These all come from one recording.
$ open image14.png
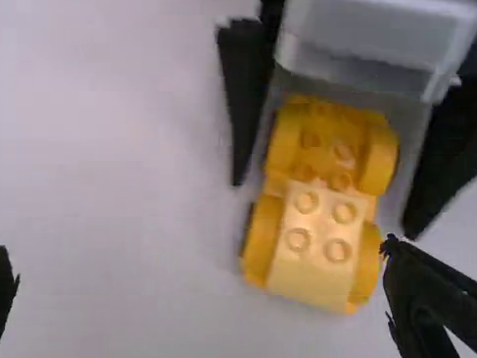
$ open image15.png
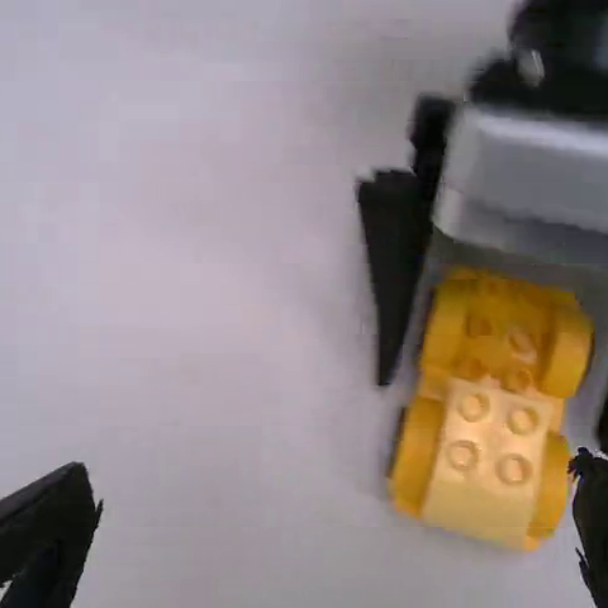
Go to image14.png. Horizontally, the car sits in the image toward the right.
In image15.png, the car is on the right.
